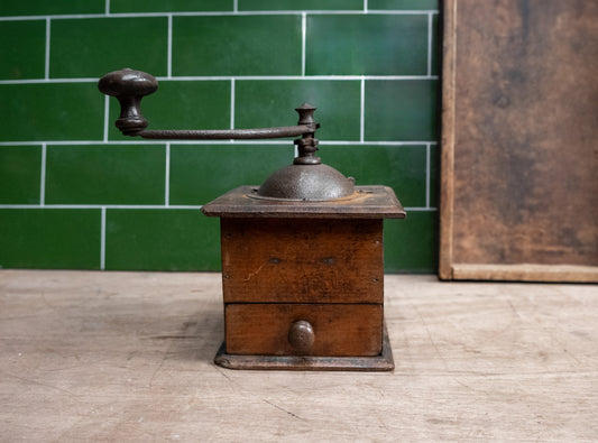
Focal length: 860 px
Q1. Under 500 mm from the camera, the point at <380, 164>?
[A] Yes
[B] No
A1. B

Q2. If you measured straight from the grinder drawer @ <304, 329> to the vintage coffee grinder @ <290, 252> with a ruler, what would you get?
[A] 70 mm
[B] 153 mm
[C] 47 mm
[D] 104 mm
A2. C

Q3. Would the point at <571, 90> be more than 1000 mm from the camera in this shot?
[A] Yes
[B] No
A3. B

